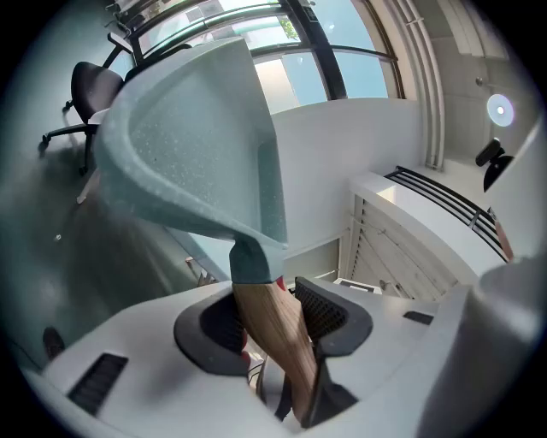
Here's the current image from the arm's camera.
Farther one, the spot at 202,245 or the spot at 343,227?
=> spot at 343,227
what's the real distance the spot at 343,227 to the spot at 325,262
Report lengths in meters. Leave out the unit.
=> 1.32
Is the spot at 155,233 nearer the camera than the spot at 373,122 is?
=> Yes
